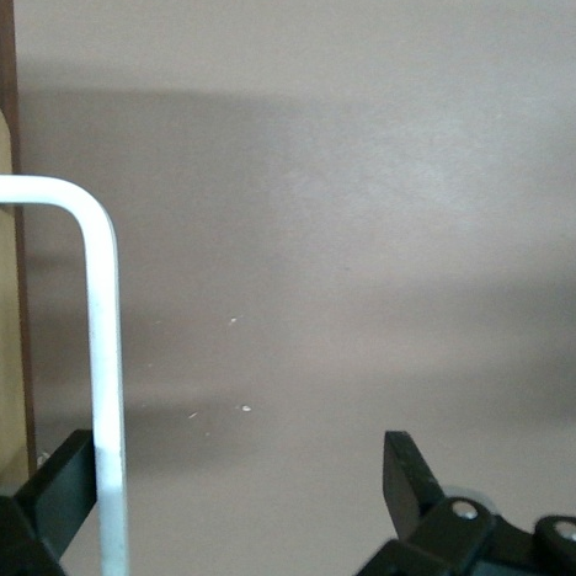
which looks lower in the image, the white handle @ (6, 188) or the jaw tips The jaw tips.
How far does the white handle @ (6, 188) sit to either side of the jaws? 6.3 cm to the left.
